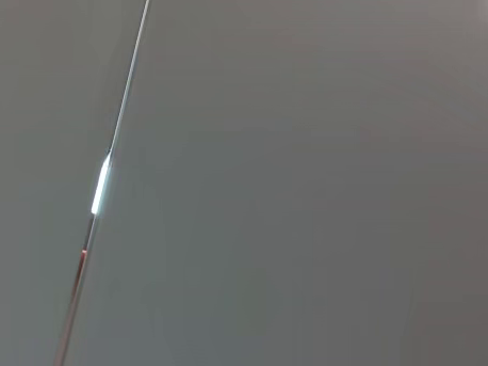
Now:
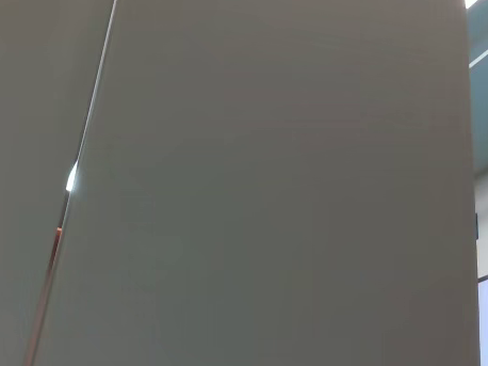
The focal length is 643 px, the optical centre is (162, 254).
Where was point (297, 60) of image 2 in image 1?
[328, 81]
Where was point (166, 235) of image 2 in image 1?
[194, 259]
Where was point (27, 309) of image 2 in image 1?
[50, 335]
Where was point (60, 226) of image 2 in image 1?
[85, 248]
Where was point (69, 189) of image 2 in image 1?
[95, 210]
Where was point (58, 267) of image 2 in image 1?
[82, 291]
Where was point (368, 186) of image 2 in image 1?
[402, 209]
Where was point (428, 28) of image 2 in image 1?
[462, 49]
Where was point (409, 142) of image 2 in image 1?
[444, 165]
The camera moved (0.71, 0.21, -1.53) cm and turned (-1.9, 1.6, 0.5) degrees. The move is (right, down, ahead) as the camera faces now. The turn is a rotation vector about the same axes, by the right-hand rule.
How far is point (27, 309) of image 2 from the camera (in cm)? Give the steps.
In image 1: (50, 335)
Lens distortion: small
Corrected for the turn = (50, 335) rotated by (1.9, -1.6, -0.5) degrees = (32, 315)
Parallax in y = 315 - 309 = 6 px, too small to triangulate
Depth by eye ≈ 46.9 cm
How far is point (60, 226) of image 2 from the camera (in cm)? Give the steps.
In image 1: (85, 248)
Lens distortion: small
Corrected for the turn = (85, 248) rotated by (1.9, -1.6, -0.5) degrees = (67, 227)
Parallax in x = 67 - 60 = 7 px, too small to triangulate
Depth by eye ≈ 49.4 cm
